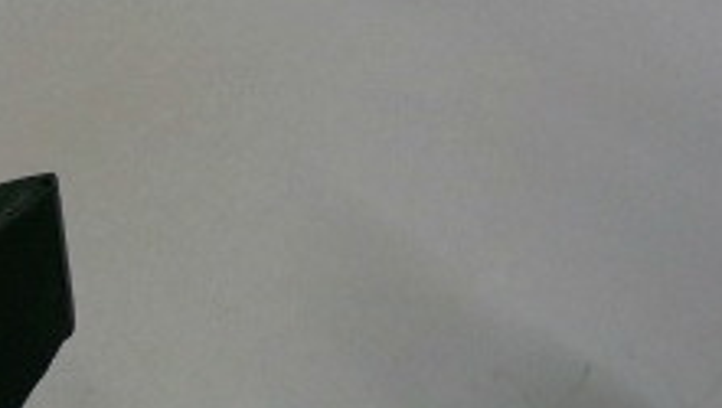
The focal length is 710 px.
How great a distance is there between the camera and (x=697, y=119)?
0.17 m

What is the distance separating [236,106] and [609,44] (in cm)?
10.7

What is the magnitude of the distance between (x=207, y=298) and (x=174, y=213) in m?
0.03

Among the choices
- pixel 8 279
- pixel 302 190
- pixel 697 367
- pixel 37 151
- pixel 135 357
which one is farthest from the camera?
pixel 37 151

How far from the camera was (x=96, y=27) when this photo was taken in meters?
0.25

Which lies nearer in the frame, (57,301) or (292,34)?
(57,301)

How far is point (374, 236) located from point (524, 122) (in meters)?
0.05

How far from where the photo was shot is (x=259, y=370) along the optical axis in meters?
0.16

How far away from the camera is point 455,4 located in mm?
216

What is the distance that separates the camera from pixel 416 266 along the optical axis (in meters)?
0.16

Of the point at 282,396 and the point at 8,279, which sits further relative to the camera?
the point at 282,396

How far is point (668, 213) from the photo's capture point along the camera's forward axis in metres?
0.16

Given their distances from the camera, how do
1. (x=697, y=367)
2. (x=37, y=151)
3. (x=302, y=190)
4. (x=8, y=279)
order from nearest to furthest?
1. (x=8, y=279)
2. (x=697, y=367)
3. (x=302, y=190)
4. (x=37, y=151)

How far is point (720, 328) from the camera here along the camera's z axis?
143 mm

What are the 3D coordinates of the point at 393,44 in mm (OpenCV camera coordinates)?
(10, -48, 211)

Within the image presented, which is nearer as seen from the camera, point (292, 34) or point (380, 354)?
point (380, 354)

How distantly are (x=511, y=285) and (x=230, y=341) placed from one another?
0.209 ft

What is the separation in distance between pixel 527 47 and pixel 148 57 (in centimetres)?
12.1

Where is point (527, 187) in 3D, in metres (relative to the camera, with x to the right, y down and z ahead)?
(0.040, -0.004, 0.171)

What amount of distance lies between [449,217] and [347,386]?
0.153 feet

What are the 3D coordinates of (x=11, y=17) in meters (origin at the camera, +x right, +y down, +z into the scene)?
(-0.133, -0.071, 0.262)

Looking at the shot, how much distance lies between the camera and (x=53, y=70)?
0.775ft

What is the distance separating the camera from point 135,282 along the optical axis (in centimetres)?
17.7
